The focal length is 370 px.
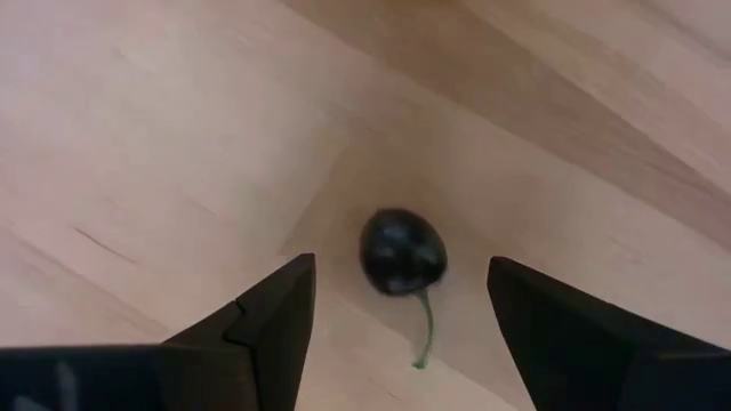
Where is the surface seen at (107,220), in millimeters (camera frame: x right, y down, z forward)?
(-87, 5, 125)

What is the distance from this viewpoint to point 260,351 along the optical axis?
0.062 m

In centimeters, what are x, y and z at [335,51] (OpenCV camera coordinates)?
(-0.8, -4.7, 11.1)

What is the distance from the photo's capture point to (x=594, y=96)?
10.8 cm

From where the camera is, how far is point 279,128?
0.116 meters

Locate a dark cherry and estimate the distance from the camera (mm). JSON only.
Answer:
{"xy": [402, 254], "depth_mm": 113}

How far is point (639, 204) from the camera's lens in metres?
0.113

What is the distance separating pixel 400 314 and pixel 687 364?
82 millimetres

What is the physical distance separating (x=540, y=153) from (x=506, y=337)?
55mm

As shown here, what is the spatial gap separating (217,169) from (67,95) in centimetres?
5.4

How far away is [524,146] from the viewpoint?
11.2cm

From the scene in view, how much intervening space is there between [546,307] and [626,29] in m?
0.084

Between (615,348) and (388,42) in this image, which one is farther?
(388,42)

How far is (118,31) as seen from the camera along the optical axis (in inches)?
4.46

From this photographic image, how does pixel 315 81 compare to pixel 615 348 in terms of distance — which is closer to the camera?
pixel 615 348

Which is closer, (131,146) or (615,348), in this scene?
(615,348)

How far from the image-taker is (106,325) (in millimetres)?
133

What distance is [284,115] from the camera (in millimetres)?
115
